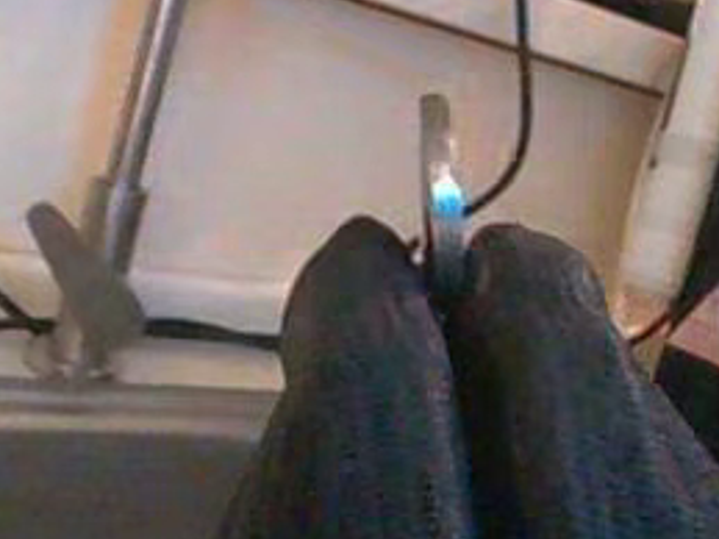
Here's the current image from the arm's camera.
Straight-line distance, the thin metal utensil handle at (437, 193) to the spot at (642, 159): 673 millimeters.
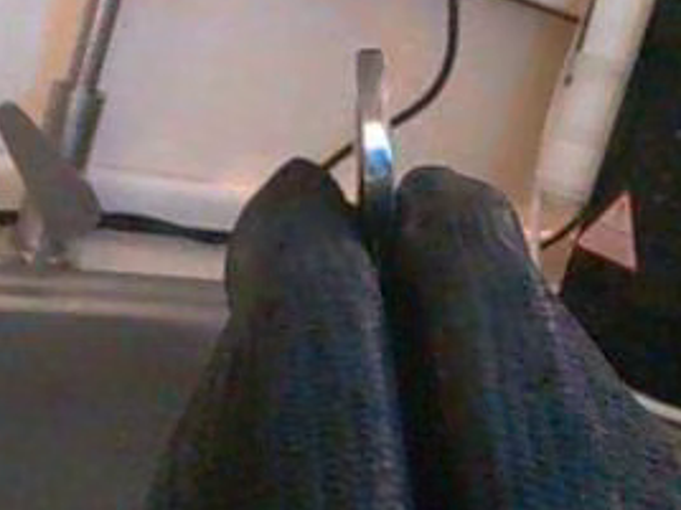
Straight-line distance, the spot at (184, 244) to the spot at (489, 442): 529 millimeters.
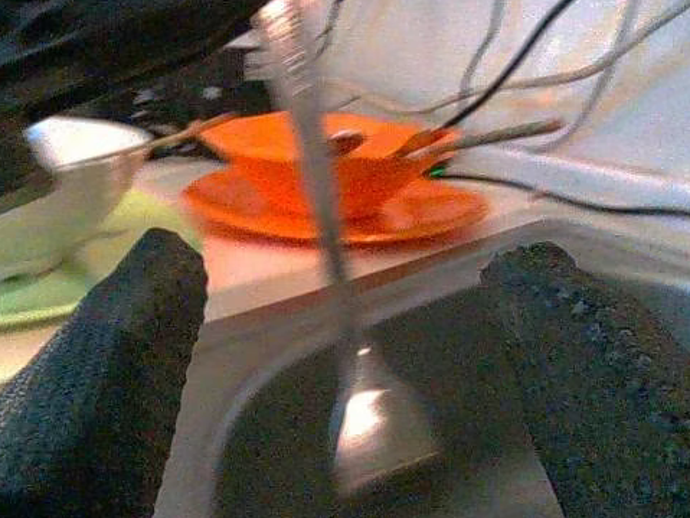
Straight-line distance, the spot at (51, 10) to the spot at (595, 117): 462 millimeters.
